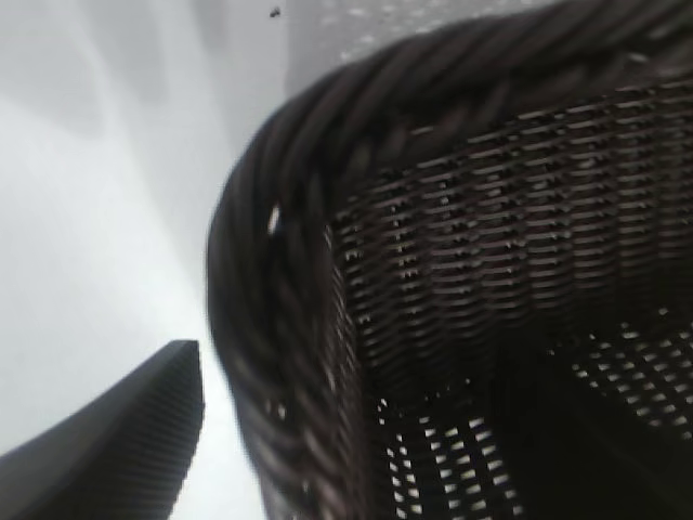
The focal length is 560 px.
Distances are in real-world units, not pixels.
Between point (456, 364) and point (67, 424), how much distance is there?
0.19 metres

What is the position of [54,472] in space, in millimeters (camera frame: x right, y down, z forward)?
(-36, 28, 69)

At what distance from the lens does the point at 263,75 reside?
0.595 feet

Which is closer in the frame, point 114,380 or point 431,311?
point 114,380

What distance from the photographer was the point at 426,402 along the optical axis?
25.6 centimetres

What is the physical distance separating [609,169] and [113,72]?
0.618 ft

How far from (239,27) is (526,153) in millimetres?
116

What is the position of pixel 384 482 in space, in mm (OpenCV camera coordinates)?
(13, 94, 223)

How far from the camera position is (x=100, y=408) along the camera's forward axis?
0.286 feet

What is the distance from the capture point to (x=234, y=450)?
22.9 cm

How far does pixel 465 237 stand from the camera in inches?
8.84

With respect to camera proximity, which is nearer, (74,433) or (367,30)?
(74,433)

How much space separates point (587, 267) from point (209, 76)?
17.4cm

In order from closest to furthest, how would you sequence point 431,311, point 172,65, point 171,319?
point 172,65, point 171,319, point 431,311

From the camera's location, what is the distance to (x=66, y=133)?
170 mm

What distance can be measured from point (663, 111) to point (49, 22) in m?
0.22

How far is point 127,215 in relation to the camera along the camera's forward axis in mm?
184

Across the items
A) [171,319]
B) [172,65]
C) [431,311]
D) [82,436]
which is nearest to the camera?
[82,436]

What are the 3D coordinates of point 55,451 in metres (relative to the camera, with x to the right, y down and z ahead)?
(-0.039, 0.027, 0.075)

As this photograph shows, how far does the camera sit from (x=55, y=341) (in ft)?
0.63

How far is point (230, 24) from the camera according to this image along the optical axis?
173 mm

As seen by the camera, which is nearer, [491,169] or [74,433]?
[74,433]

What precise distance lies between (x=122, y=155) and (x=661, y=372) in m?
0.25
